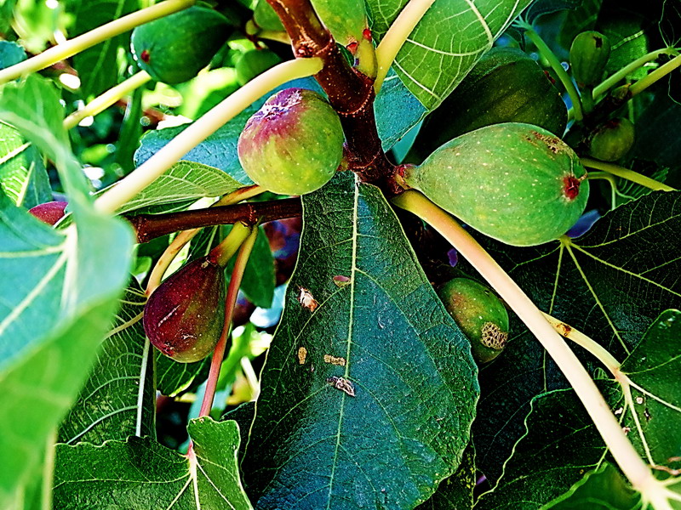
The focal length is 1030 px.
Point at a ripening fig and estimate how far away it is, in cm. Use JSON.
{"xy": [506, 182], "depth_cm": 33.4}
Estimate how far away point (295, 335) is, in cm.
39.0
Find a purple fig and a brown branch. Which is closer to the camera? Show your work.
Purple fig: at (292, 143), depth: about 33.1 cm
Brown branch: at (214, 217), depth: about 40.9 cm
Depths: 33.1 < 40.9
Closer: purple fig
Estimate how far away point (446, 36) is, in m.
0.369
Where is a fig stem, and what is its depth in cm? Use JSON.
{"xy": [540, 333], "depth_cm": 34.2}
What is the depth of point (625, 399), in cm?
36.3
